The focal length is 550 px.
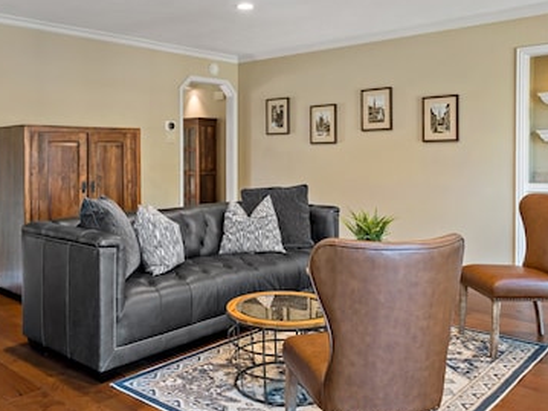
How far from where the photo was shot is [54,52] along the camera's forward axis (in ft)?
16.9

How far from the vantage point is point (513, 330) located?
390 cm

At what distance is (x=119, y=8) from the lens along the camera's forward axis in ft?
14.8

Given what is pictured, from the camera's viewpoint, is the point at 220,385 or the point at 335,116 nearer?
the point at 220,385

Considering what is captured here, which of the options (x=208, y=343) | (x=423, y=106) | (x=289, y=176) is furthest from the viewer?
(x=289, y=176)

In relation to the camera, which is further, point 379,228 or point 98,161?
point 98,161

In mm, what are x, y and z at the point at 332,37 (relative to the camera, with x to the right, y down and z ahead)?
(627, -1828, 5849)

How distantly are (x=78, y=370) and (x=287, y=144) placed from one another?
413cm

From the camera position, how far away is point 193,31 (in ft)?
17.9

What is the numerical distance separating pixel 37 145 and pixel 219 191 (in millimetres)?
4280

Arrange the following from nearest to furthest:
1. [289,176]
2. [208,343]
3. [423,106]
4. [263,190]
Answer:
[208,343] < [263,190] < [423,106] < [289,176]

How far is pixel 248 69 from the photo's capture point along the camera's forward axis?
7007 mm

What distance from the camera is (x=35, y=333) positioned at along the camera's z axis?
3319 millimetres

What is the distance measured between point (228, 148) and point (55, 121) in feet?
8.15

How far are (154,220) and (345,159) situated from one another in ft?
10.1

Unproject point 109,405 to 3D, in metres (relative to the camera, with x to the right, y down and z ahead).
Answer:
(-0.80, 0.96, 2.69)

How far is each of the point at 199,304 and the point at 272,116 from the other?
386 cm

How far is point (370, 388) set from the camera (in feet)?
6.20

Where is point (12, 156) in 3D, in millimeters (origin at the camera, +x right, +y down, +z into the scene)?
(-2183, -410, 4457)

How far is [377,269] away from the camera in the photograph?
1779 mm

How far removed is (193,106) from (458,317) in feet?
19.1

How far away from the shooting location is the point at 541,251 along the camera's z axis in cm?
364

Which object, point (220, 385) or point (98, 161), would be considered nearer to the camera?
point (220, 385)
